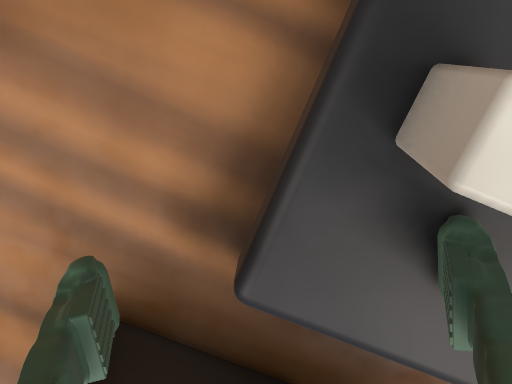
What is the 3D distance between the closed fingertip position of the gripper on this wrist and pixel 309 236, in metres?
0.02

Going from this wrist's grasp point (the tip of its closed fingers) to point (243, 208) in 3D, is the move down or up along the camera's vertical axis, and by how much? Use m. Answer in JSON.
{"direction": "up", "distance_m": 0.024}

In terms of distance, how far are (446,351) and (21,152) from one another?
0.20 metres

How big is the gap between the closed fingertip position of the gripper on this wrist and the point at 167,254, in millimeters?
62

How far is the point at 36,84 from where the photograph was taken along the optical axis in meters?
0.19

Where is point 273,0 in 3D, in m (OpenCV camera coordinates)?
(0.007, -0.076, 0.176)

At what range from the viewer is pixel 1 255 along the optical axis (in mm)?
218

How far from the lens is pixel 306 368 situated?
0.751 feet

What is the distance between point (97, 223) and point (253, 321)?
9.0 cm

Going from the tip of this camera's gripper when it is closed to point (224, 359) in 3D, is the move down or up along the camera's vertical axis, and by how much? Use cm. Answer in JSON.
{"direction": "down", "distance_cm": 5.4}

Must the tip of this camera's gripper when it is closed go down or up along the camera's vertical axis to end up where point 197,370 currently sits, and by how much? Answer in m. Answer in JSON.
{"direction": "down", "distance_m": 0.054}

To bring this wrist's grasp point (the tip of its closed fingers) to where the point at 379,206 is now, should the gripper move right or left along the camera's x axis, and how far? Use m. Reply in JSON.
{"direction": "right", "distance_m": 0.040}

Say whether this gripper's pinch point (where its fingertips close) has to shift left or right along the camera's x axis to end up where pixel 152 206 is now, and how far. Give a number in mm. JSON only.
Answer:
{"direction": "left", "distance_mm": 54}

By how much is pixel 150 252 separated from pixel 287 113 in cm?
9.3

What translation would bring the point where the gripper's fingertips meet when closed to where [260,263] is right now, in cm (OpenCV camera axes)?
(-0.4, -0.4, -0.1)

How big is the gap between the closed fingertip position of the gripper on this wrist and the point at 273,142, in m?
0.06

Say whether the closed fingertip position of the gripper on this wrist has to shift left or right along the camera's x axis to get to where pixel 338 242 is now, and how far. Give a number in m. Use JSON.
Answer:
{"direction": "right", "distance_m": 0.026}

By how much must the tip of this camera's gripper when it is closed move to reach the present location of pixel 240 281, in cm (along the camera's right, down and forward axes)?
(-1.2, 0.5, 0.5)

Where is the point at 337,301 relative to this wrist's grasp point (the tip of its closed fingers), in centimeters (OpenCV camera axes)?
(2.7, 1.2, 0.2)

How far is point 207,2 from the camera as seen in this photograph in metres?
0.18
